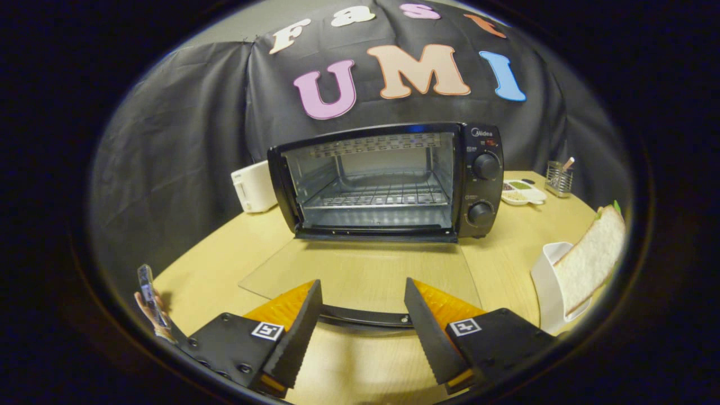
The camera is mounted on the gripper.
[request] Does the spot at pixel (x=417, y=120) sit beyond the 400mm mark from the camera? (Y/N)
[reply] Y.
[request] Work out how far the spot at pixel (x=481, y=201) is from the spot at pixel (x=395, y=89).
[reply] About 599mm.
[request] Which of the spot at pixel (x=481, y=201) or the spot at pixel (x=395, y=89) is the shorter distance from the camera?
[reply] The spot at pixel (x=481, y=201).
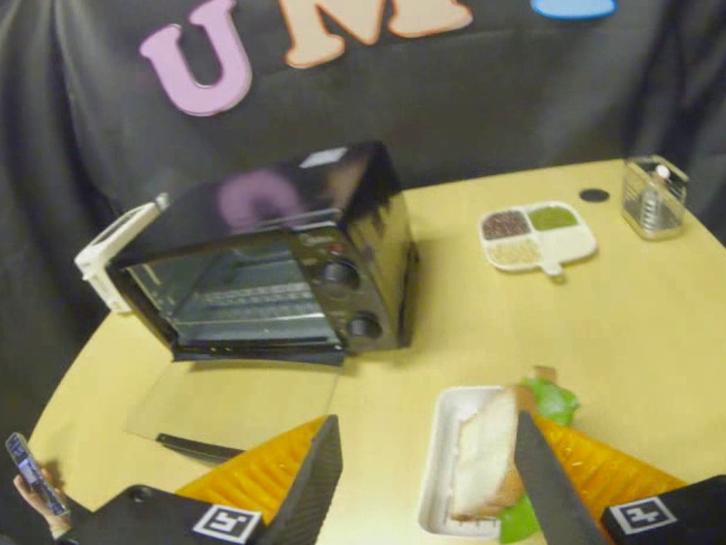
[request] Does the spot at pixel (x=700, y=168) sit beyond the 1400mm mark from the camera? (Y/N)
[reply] N.
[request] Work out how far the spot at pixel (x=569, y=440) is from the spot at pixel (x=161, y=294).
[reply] About 498mm.
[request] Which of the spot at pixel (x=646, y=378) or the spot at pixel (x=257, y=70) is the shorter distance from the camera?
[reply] The spot at pixel (x=646, y=378).
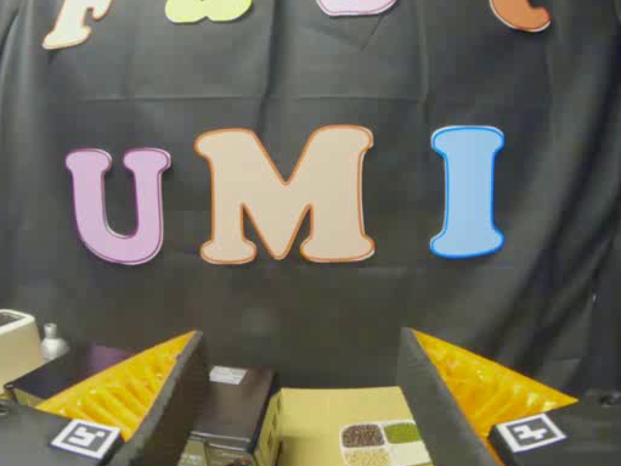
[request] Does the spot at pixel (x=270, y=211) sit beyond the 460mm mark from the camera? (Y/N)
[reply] Y.
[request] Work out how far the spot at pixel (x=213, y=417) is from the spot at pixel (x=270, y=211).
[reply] About 480mm.
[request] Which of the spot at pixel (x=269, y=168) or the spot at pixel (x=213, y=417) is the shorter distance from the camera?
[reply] The spot at pixel (x=213, y=417).
